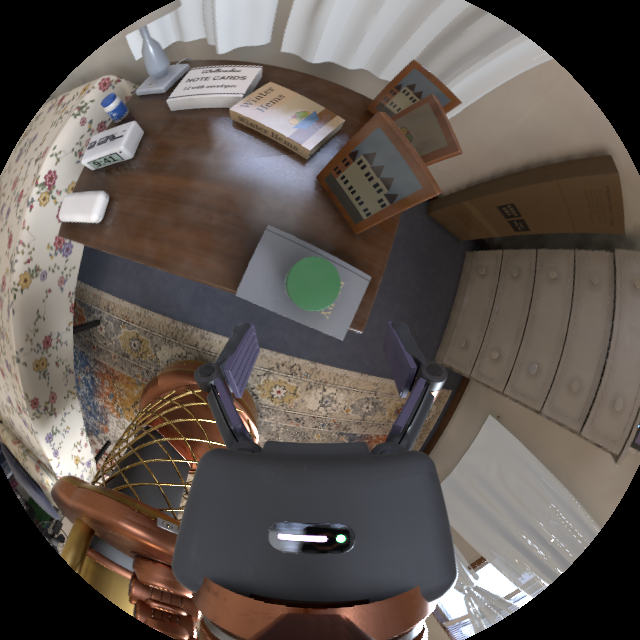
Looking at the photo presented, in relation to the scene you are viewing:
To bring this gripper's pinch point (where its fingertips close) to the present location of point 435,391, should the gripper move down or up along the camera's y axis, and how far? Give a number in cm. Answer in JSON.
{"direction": "down", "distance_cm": 2.1}

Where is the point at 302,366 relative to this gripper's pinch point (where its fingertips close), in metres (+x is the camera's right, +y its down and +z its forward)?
(-0.080, 0.197, 0.804)

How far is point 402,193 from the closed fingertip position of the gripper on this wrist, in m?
0.211

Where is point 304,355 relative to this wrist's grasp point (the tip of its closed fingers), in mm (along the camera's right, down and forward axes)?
(-70, 146, 804)

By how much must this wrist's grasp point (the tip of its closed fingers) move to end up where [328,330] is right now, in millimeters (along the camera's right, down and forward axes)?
(12, 2, 183)

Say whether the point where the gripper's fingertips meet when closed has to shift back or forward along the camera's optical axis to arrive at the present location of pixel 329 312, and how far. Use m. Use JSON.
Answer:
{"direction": "forward", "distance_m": 0.178}

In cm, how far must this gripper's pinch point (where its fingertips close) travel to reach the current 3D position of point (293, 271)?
12.7

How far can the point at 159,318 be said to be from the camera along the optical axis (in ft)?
2.434

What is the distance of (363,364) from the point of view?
3.359 feet

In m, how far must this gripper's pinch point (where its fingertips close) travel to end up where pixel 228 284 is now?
0.223

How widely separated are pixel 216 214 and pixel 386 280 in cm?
85.2

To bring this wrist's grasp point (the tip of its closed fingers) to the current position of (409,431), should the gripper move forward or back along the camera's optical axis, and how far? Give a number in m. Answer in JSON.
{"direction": "back", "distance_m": 0.066}

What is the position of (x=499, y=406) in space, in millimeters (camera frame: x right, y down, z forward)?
(1130, 545, 913)

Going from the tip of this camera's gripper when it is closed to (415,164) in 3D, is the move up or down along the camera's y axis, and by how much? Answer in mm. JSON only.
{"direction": "up", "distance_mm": 186}

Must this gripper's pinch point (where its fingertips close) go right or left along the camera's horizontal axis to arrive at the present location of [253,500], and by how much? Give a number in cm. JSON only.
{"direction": "left", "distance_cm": 1.6}

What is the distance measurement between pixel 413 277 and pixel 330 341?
544 mm

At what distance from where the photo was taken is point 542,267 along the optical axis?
0.553m

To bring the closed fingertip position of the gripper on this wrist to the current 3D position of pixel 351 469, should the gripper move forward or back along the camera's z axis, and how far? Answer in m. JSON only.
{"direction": "back", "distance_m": 0.091}

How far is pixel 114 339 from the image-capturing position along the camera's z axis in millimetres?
684

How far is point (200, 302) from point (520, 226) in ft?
4.875
